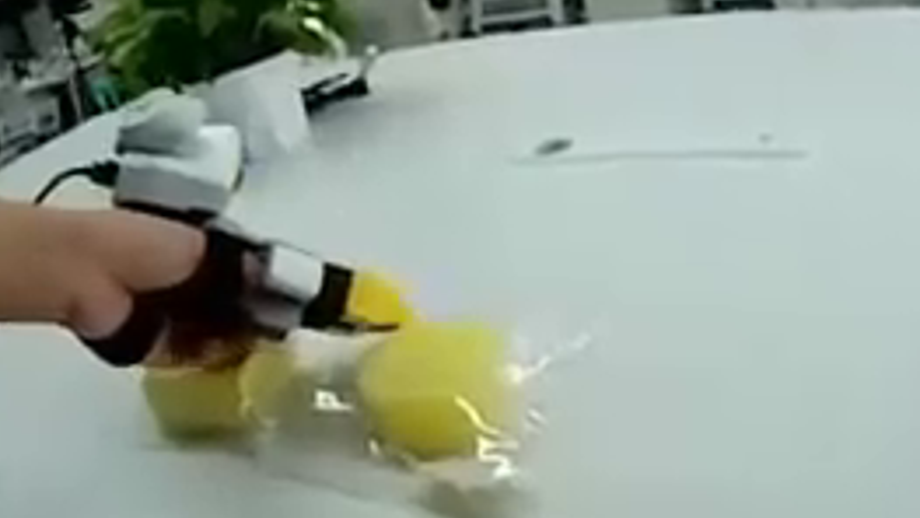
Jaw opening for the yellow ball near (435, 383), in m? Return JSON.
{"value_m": 0.079}

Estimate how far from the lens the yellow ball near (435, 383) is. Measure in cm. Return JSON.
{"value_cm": 36.6}

